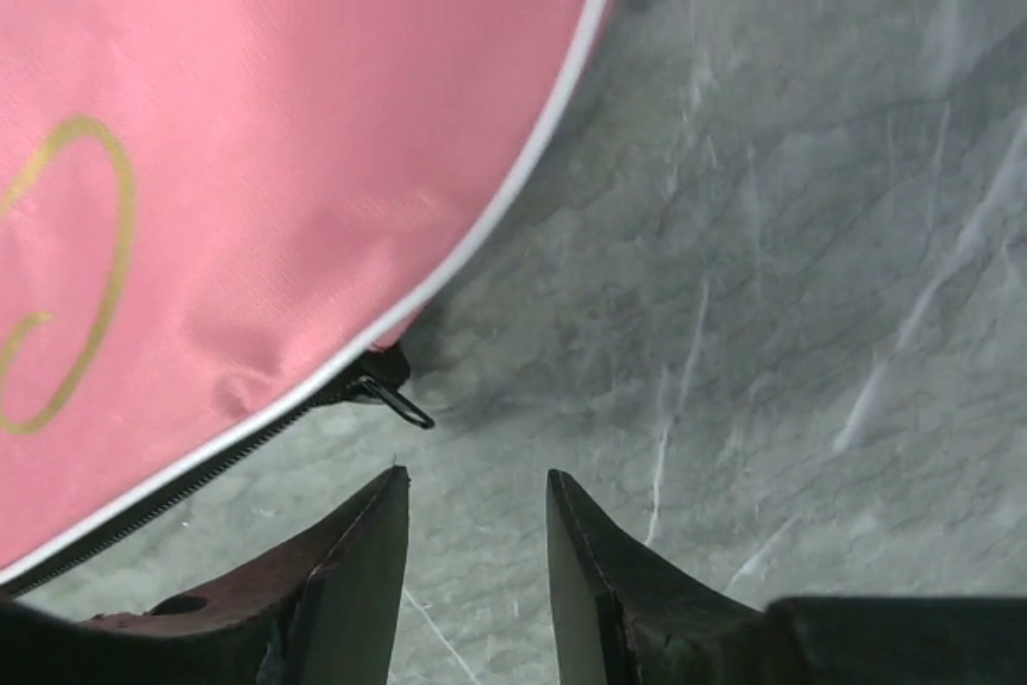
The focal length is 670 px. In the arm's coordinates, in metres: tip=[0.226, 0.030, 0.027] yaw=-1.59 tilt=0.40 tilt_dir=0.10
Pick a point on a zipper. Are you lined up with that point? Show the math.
Zipper: at (373, 380)
Where the gripper would land: (481, 440)
Offset right in the image ≈ -0.020 m
Offset up in the image ≈ 0.026 m
Image right, in the arm's axes = (cos(yaw), sin(yaw)) = (cos(-1.59), sin(-1.59)) = (-0.019, -1.000)
Image up, in the arm's axes = (-sin(yaw), cos(yaw)) = (1.000, -0.019)
Move = offset right × image right + offset up × image up = -0.020 × (-0.019, -1.000) + 0.026 × (1.000, -0.019) = (0.026, 0.020) m
Goal = tip + move = (0.226, 0.030) + (0.026, 0.020) = (0.252, 0.050) m
Length of the move = √(0.026² + 0.020²) = 0.033 m
Lined up (within 0.02 m)? 0.033 ≥ 0.02, so no
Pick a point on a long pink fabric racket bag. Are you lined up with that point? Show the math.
Long pink fabric racket bag: at (207, 202)
Where the gripper would land: (481, 440)
Offset right in the image ≈ -0.042 m
Offset up in the image ≈ 0.064 m
Image right, in the arm's axes = (cos(yaw), sin(yaw)) = (cos(-1.59), sin(-1.59)) = (-0.019, -1.000)
Image up, in the arm's axes = (-sin(yaw), cos(yaw)) = (1.000, -0.019)
Move = offset right × image right + offset up × image up = -0.042 × (-0.019, -1.000) + 0.064 × (1.000, -0.019) = (0.065, 0.041) m
Goal = tip + move = (0.226, 0.030) + (0.065, 0.041) = (0.291, 0.071) m
Length of the move = √(0.065² + 0.041²) = 0.077 m
Lined up (within 0.02 m)? 0.077 ≥ 0.02, so no
